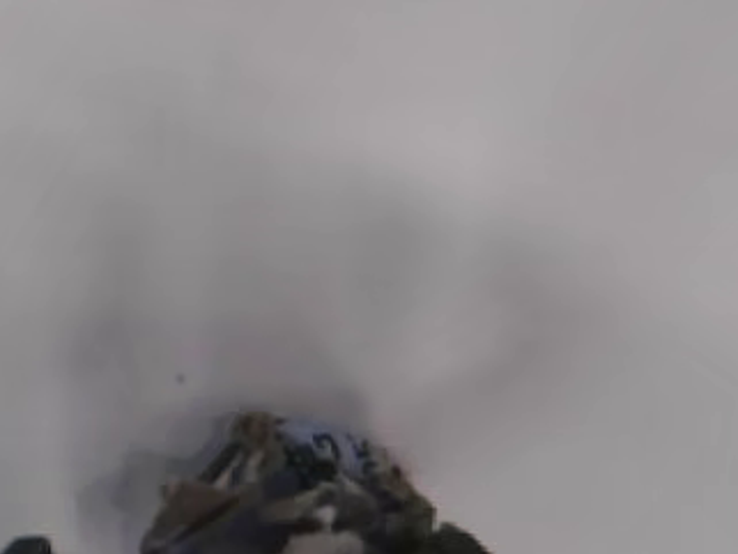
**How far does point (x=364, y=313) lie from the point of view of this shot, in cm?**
12.6

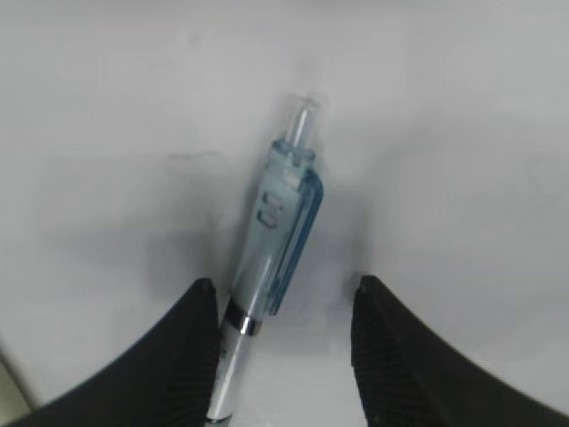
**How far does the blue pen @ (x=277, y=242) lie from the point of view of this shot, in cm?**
11.0

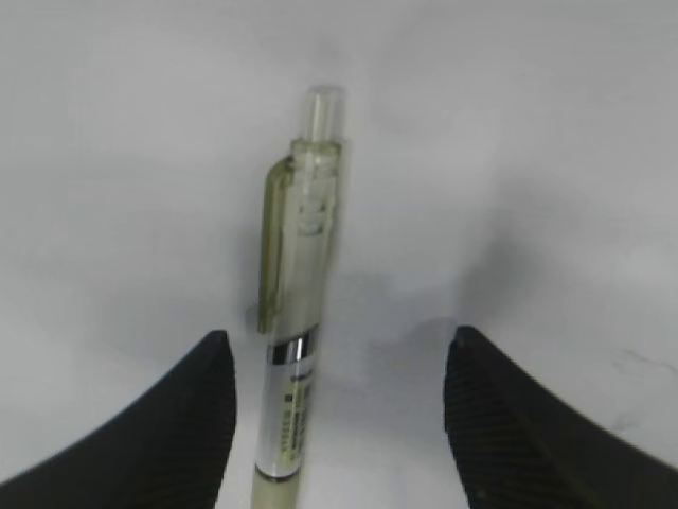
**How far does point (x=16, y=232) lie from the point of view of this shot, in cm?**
13.1

